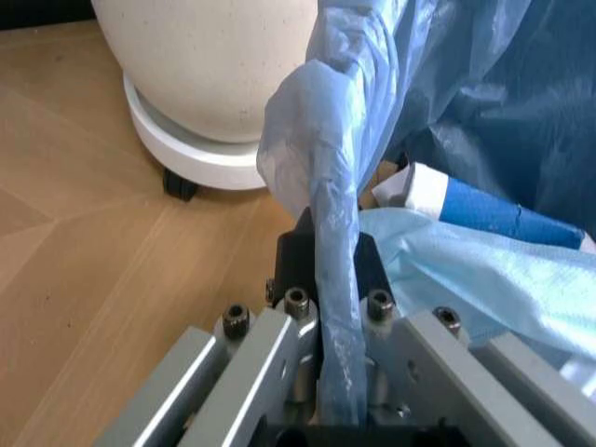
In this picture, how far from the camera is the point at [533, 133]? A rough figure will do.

0.18 meters.

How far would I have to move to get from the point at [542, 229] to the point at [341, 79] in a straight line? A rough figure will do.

0.15 meters.

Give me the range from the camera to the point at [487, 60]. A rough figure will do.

0.17 meters.

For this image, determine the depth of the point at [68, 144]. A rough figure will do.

0.57 meters.

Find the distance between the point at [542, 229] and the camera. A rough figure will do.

0.17 meters.

